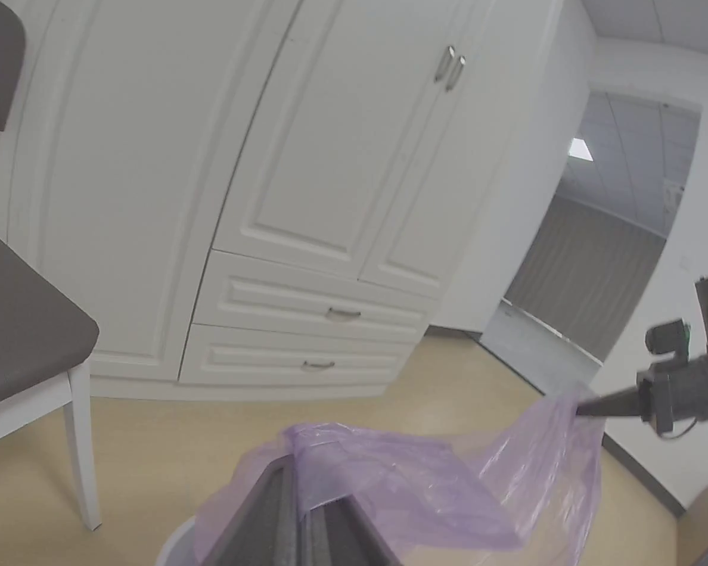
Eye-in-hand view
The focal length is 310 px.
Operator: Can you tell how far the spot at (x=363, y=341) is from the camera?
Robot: About 97.0 centimeters.
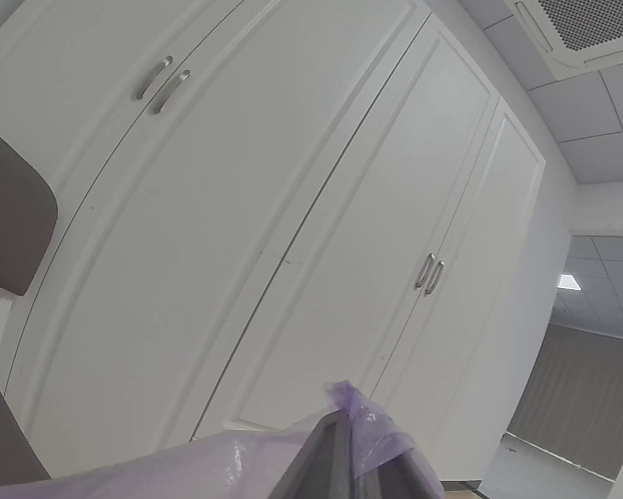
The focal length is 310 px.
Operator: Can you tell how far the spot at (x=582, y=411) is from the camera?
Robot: About 431.4 centimeters.
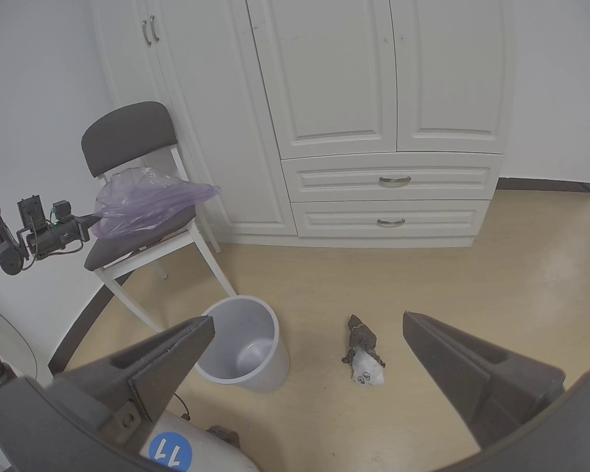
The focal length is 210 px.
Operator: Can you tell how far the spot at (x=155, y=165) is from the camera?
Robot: About 86.0 centimeters.
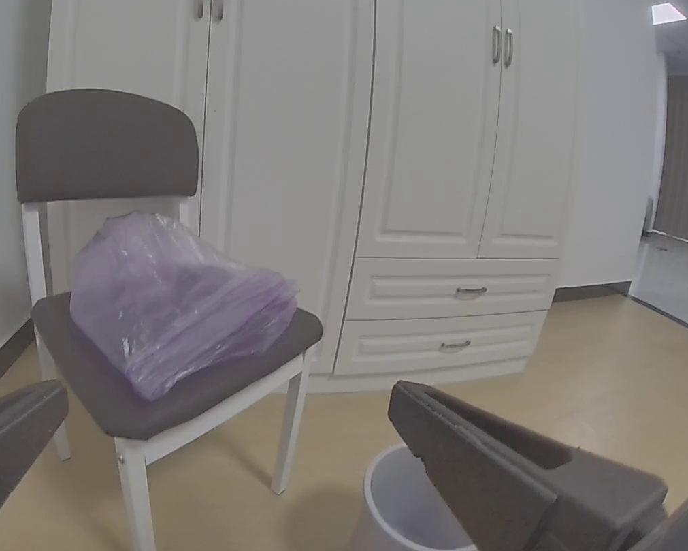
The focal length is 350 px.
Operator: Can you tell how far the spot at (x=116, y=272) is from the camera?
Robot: About 39.2 centimeters.
